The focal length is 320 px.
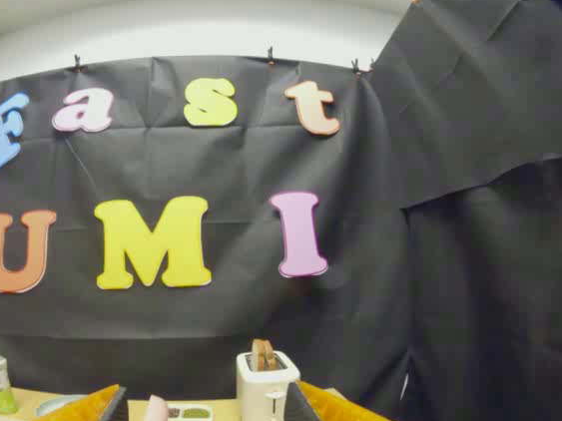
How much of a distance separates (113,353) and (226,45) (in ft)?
4.617

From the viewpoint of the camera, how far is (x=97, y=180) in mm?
892

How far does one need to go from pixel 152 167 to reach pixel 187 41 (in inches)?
28.37

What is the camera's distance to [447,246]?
0.896 m

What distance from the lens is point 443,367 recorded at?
79.5cm

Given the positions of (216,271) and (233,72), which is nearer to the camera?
(216,271)

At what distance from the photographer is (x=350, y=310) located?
1004mm

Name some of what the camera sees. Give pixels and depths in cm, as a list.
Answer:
- plate [196, 420]: 54.9 cm

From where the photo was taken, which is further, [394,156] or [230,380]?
[394,156]

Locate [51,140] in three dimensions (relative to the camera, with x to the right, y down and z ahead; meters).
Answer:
(-0.754, -0.323, 0.880)

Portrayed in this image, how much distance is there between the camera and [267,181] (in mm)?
1048

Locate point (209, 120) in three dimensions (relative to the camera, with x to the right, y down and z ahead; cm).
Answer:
(-23.0, -36.6, 106.1)

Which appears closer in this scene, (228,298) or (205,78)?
(228,298)

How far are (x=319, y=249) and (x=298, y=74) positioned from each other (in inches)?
32.58

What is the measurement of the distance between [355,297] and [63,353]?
0.961 meters

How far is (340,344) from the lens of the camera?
0.960 m

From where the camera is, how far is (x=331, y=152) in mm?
1137

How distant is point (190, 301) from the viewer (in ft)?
2.853
